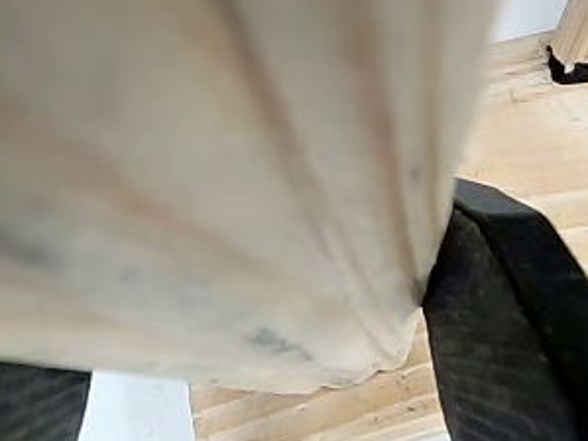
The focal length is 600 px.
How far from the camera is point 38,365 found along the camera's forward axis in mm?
67

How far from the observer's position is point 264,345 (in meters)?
0.077

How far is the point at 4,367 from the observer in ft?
0.203

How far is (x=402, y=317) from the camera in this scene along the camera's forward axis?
8.4 centimetres

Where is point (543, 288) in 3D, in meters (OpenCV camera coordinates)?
(0.026, 0.007, 0.066)

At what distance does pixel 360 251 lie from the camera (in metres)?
0.073

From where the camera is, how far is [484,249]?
0.229 ft

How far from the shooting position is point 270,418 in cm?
19.6

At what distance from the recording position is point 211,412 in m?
0.199

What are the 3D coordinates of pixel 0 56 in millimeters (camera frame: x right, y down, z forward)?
(-28, -15, 53)

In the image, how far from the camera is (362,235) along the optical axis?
0.235 ft

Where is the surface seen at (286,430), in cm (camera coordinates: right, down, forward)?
(-0.3, 6.6, 19.6)
